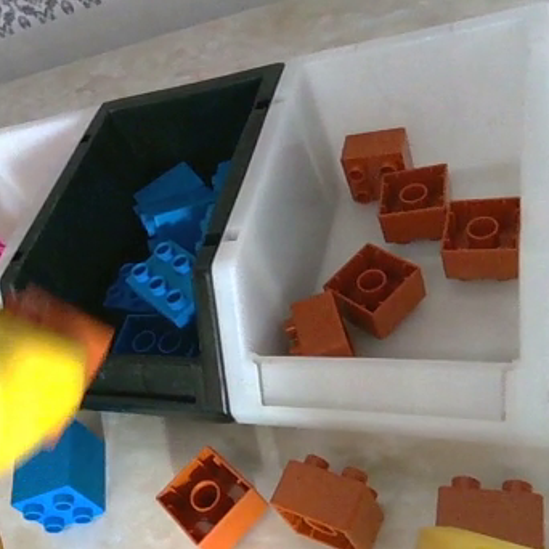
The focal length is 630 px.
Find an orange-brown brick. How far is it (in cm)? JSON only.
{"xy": [511, 514], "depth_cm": 19.6}
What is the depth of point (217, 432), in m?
0.301
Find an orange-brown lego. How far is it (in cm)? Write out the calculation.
Position in the image: (331, 508)
Edge pixels: (280, 482), (381, 523)
Span in pixels = √((381 − 280)² + (523 − 482)²) = 109 px
True span ≈ 4.1 cm
Depth = focal length × true span ÷ span in pixels = 630 × 4.1 ÷ 109 = 23.7 cm
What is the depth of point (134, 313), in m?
0.346
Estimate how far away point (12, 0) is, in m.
0.648
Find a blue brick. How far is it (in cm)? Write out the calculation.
Position in the image: (61, 483)
Edge pixels: (27, 517), (103, 454)
Span in pixels = √((103 − 27)² + (517 − 454)²) = 99 px
True span ≈ 4.8 cm
Depth = focal length × true span ÷ span in pixels = 630 × 4.8 ÷ 99 = 30.5 cm
